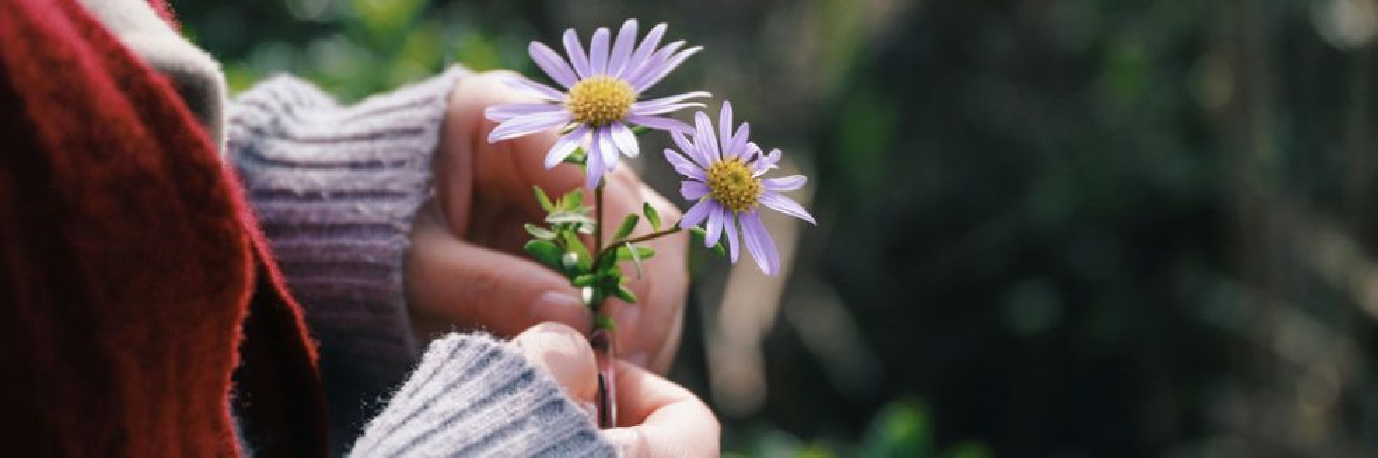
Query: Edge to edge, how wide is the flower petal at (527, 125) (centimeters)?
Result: Best guess: 0.5 cm.
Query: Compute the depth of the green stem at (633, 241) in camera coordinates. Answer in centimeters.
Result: 56.1 cm from the camera.
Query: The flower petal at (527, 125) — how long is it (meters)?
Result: around 0.022 m
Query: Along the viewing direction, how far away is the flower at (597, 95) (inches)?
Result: 21.5 in or so.
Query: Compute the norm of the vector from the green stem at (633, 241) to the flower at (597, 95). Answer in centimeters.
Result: Roughly 4.4 cm in a straight line.
